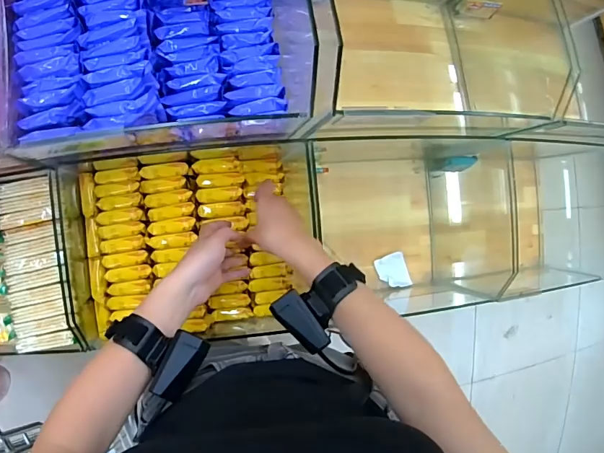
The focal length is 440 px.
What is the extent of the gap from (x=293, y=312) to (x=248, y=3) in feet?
1.147

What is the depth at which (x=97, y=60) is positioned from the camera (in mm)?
383

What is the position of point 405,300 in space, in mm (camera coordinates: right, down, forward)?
(195, 132, 796)

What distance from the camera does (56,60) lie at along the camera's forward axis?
14.39 inches

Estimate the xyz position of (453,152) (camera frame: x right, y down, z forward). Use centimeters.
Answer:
(27.6, -13.2, 75.7)

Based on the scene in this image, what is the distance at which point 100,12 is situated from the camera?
377mm

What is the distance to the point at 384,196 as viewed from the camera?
0.784 meters

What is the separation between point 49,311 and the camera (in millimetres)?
473

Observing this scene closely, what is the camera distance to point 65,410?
321 mm

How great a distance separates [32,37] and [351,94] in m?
0.418

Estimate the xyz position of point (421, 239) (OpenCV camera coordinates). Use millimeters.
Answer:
(223, 21, 805)

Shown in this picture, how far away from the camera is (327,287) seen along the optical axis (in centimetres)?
44.2

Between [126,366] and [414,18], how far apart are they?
2.033 ft

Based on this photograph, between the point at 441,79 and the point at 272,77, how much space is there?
0.311 m

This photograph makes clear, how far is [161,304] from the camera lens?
422mm

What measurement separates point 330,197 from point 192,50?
1.243 feet

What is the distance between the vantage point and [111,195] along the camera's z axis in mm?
534
